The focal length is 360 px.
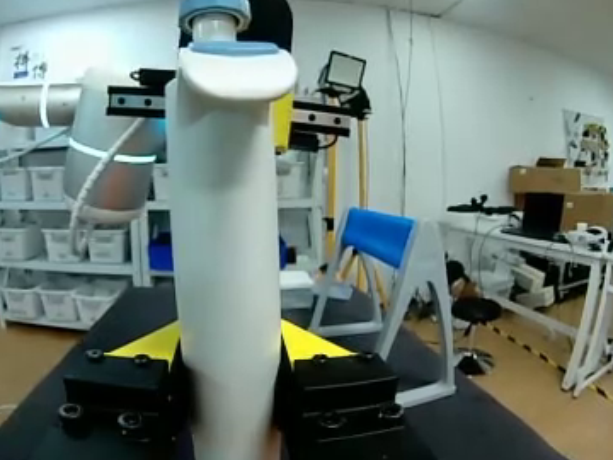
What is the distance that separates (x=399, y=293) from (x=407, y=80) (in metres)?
2.896

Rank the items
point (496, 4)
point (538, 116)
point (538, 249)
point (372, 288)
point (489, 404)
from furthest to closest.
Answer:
point (538, 116) → point (496, 4) → point (538, 249) → point (372, 288) → point (489, 404)

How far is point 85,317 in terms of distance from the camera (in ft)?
6.592

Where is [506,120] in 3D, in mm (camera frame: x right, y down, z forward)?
(2114, -1032, 3167)

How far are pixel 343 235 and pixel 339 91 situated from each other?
1605 mm

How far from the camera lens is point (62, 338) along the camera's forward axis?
1.972 m

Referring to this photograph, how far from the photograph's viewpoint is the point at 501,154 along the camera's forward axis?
318.3cm

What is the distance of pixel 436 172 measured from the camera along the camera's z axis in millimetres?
3028

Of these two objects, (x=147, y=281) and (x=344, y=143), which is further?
(x=344, y=143)

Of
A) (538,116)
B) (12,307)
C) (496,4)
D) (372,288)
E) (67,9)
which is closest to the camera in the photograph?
(372,288)

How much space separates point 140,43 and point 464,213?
285.5 centimetres

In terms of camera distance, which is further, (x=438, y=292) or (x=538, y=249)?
(x=538, y=249)

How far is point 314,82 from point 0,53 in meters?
2.864

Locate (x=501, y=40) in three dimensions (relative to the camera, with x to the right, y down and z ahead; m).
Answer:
(2.230, -1.913, 3.081)

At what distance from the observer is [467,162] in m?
3.093

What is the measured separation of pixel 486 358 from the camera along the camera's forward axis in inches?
76.71

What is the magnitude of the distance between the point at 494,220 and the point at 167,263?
7.182 ft

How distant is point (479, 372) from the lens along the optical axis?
183.9 centimetres

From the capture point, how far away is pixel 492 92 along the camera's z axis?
310.0cm

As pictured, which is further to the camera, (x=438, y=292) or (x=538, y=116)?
(x=538, y=116)

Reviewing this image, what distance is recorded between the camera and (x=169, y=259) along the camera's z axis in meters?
2.068

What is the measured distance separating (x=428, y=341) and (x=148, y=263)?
1.956m

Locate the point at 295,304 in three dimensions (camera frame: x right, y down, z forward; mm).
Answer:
(-24, 188, 904)
